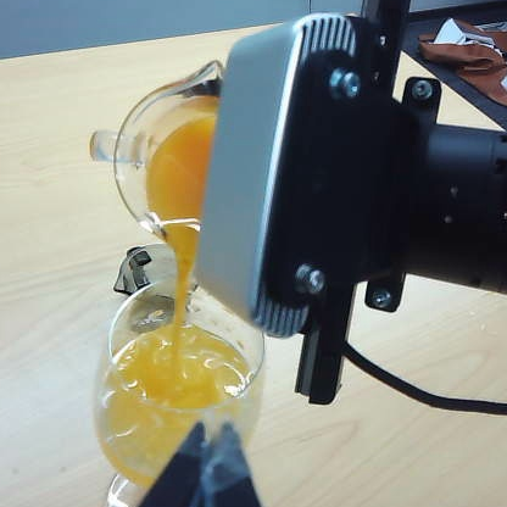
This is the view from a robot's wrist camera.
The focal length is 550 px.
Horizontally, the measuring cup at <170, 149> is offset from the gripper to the left.
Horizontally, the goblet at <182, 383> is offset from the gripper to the left.
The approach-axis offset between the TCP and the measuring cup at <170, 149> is 13 cm.
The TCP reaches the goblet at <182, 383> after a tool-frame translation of 3 cm to the left, 10 cm down and 11 cm forward.
